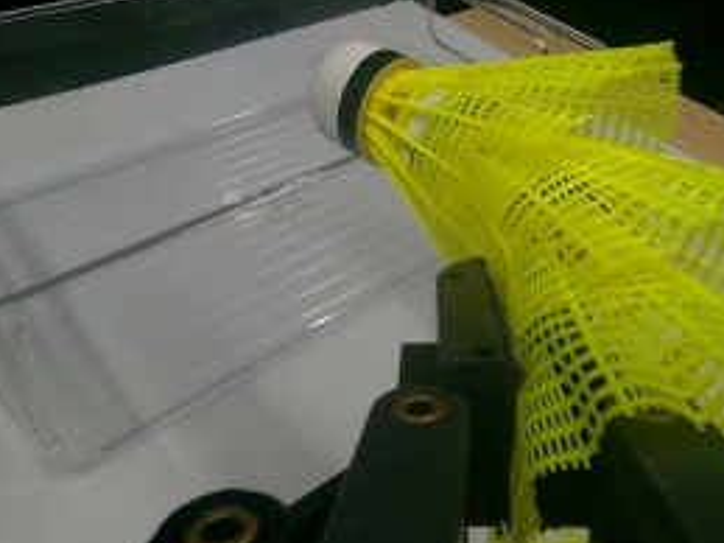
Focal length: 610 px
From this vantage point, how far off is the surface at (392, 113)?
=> 4.8 in.
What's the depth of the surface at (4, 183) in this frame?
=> 12.1 in.
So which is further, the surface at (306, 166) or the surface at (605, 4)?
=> The surface at (605, 4).
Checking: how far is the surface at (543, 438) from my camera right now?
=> 2.8 in.
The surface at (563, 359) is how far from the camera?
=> 2.8 in.
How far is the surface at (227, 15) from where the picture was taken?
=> 12.2 in.
